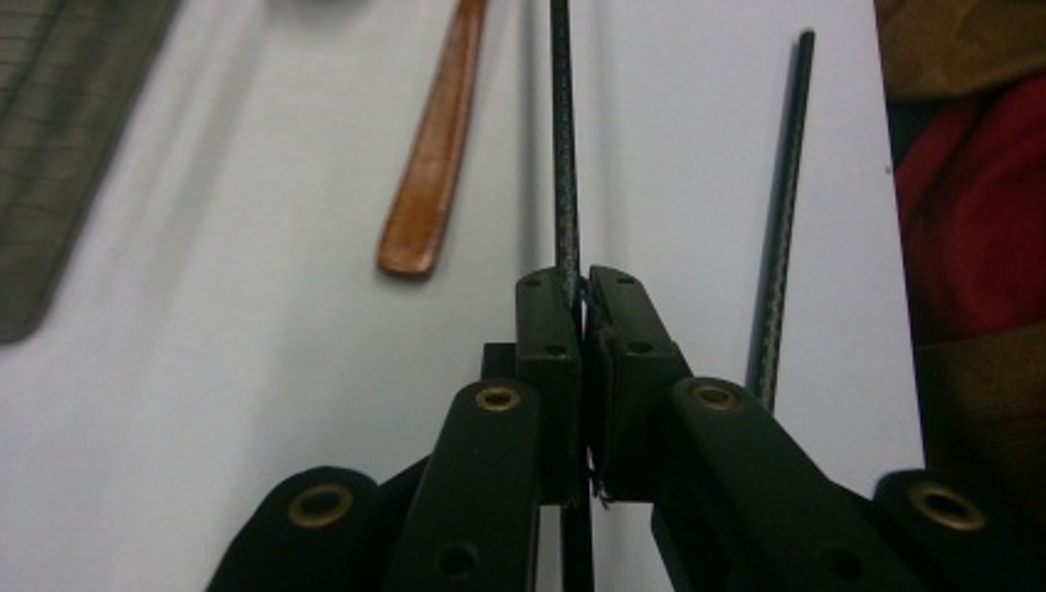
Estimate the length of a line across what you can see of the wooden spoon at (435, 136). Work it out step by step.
Physical span ≈ 1.4 cm
Opposite edges: (417, 131), (462, 144)
Span in the image = sqrt((462 - 417)^2 + (144 - 131)^2) = 47 px
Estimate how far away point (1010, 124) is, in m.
0.222
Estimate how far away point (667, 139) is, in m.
0.154
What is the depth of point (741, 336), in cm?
13.4
